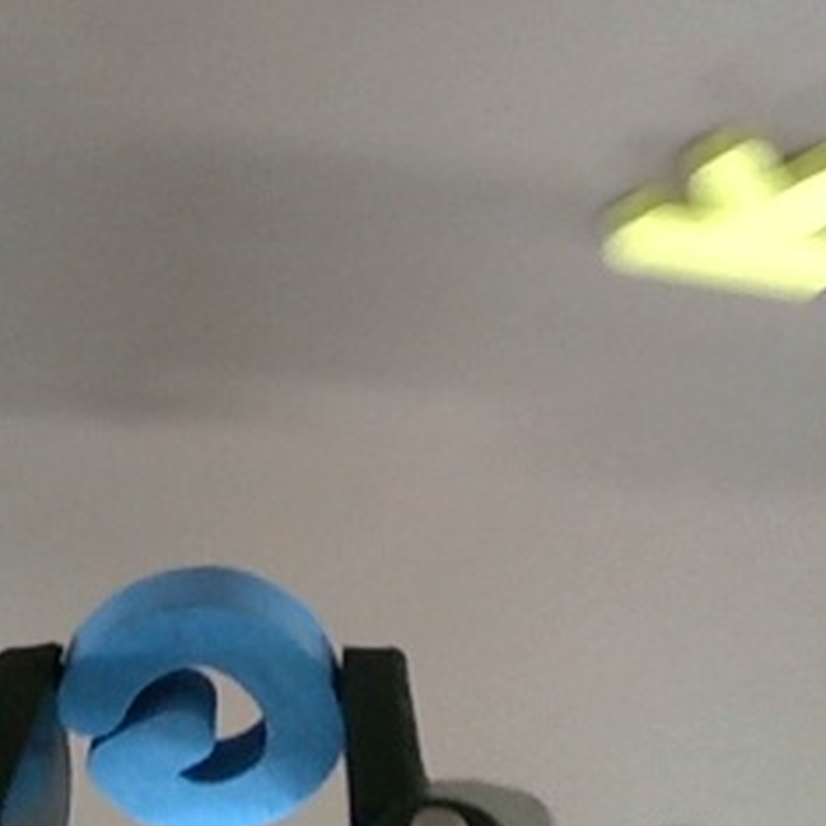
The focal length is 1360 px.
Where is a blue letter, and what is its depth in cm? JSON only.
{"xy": [197, 701], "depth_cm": 14.5}
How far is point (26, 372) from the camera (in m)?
0.239
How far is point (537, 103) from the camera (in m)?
0.202
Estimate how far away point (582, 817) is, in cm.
27.8
